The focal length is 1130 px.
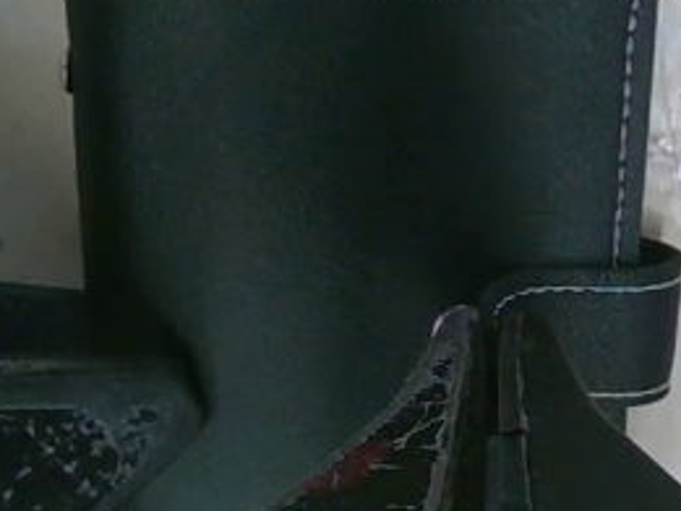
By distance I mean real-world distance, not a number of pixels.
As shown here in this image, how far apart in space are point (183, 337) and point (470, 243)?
43mm

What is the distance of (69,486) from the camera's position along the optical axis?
0.499 ft

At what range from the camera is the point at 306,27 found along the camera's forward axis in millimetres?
149

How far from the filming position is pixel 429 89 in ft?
0.491

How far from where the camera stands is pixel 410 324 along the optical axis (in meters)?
0.161

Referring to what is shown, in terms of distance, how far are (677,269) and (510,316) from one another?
0.028 metres

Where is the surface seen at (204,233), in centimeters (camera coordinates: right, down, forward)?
(-1.8, -0.3, 16.0)

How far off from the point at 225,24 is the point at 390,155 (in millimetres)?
27

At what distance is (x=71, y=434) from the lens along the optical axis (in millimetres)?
149

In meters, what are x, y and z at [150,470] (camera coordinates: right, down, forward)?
(-0.025, 0.029, 0.161)

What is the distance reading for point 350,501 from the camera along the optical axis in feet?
0.286

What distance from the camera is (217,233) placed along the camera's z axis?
6.29 inches

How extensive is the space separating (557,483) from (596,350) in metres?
0.073

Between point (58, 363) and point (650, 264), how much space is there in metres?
0.081

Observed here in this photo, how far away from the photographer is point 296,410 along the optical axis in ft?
0.551

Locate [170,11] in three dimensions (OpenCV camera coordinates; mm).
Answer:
(-21, -32, 151)

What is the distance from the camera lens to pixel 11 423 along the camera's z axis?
0.142m
